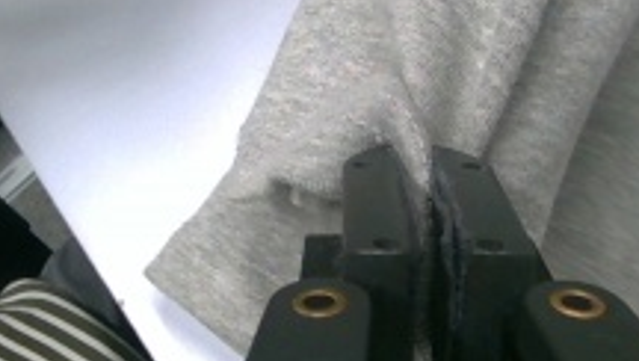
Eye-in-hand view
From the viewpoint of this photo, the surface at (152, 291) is 18.9 centimeters away.
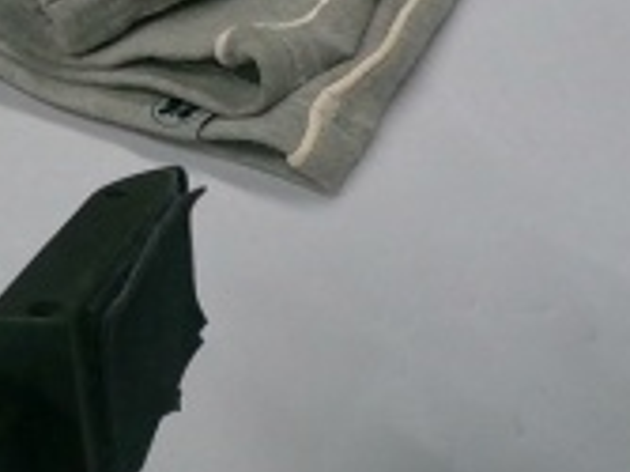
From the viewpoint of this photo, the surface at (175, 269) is 9.2 centimeters away.
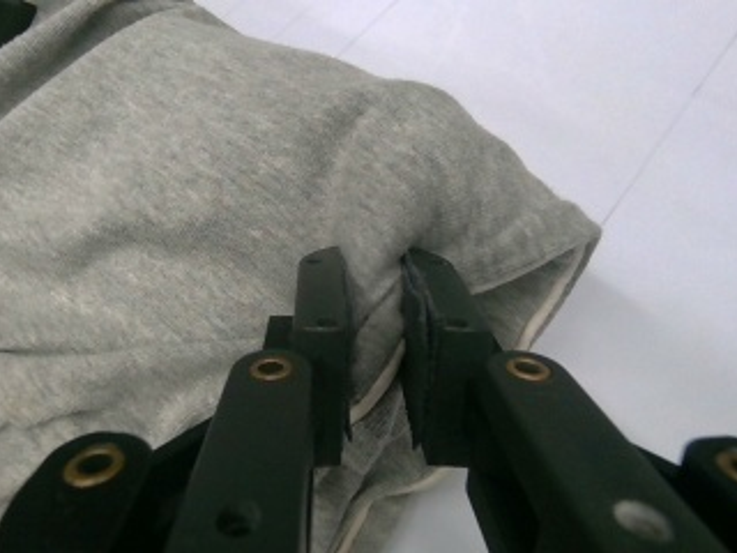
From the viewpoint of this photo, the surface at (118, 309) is 11.9 centimeters away.
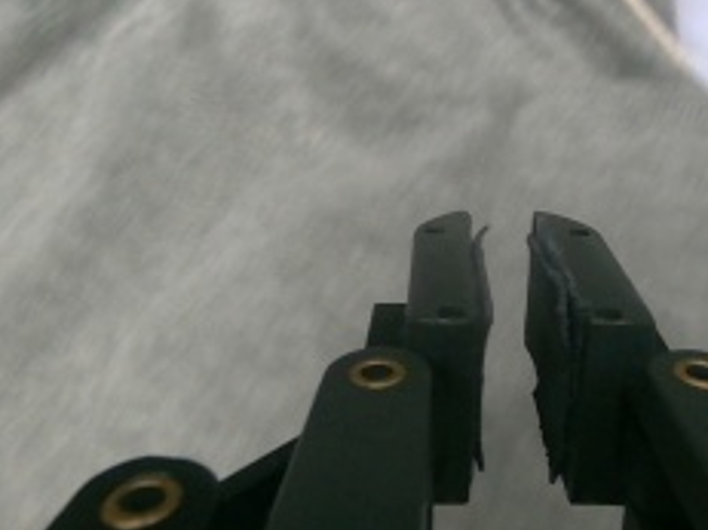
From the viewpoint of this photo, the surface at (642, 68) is 17.8 centimeters away.
